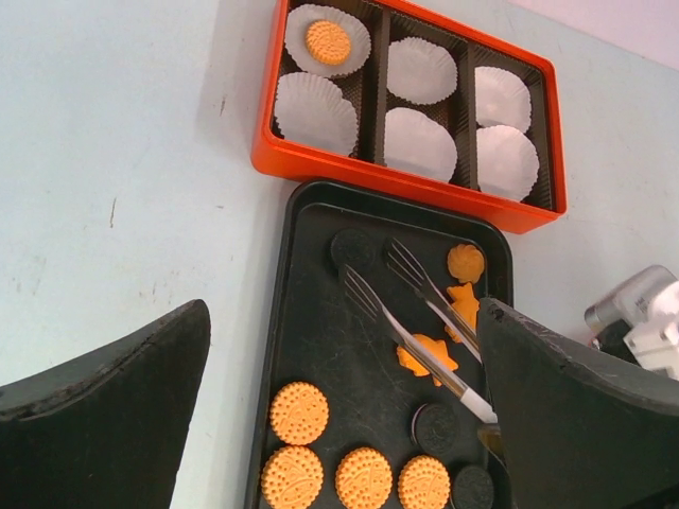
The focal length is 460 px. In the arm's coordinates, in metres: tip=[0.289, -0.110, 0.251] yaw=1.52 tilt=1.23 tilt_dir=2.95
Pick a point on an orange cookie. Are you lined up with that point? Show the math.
Orange cookie: at (365, 471)
Going straight down, the gripper lands at: (231, 368)
Error right in the picture ~ 0.111 m
Error up in the picture ~ -0.080 m
Picture right, in the arm's axes = (cos(yaw), sin(yaw)) = (cos(1.52), sin(1.52)) = (0.051, 0.999)
Picture up, in the arm's axes = (-sin(yaw), cos(yaw)) = (-0.999, 0.051)
Move = error right * picture right + error up * picture up = 0.111 * (0.051, 0.999) + (-0.080) * (-0.999, 0.051) = (0.086, 0.107) m
Target = tip + move = (0.289, -0.110) + (0.086, 0.107) = (0.375, -0.003) m
Distance to move = sqrt(0.086**2 + 0.107**2) = 0.137 m
Lined up (within 0.02 m)? 0.137 >= 0.02, so no
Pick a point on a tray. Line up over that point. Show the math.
Tray: at (396, 20)
Going straight down, the gripper lands at: (231, 368)
Error right in the picture ~ 0.136 m
Error up in the picture ~ 0.356 m
Picture right, in the arm's axes = (cos(yaw), sin(yaw)) = (cos(1.52), sin(1.52)) = (0.051, 0.999)
Picture up, in the arm's axes = (-sin(yaw), cos(yaw)) = (-0.999, 0.051)
Move = error right * picture right + error up * picture up = 0.136 * (0.051, 0.999) + 0.356 * (-0.999, 0.051) = (-0.349, 0.154) m
Target = tip + move = (0.289, -0.110) + (-0.349, 0.154) = (-0.060, 0.044) m
Distance to move = sqrt((-0.349)**2 + 0.154**2) = 0.381 m
Lined up before the move (within 0.02 m)? 0.381 >= 0.02, so no
